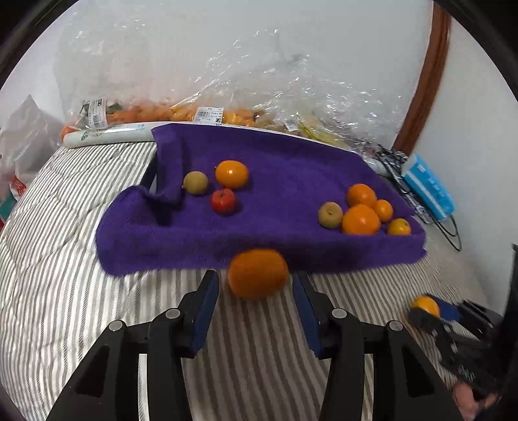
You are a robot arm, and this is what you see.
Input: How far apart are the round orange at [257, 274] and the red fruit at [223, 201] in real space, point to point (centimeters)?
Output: The distance is about 8.2 cm.
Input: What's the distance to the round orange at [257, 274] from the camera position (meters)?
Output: Estimated at 0.119 m.
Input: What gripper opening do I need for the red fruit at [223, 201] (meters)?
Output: Somewhere near 0.024 m.
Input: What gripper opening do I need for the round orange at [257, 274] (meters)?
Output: I'd estimate 0.041 m.
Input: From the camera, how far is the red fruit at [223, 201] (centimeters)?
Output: The depth is 17.6 cm.
